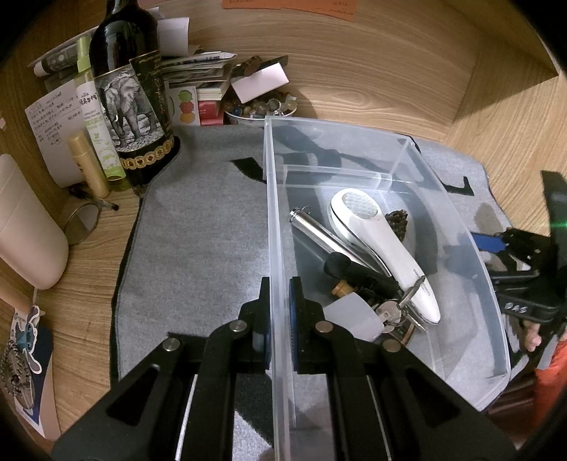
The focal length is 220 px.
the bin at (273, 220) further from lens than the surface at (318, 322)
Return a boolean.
True

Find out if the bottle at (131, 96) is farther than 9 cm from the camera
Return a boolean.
True

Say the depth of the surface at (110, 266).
Maybe 16.8 cm.

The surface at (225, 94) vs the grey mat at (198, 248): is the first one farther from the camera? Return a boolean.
True

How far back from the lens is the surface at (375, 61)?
About 27.6 cm from the camera.

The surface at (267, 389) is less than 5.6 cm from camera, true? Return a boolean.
False

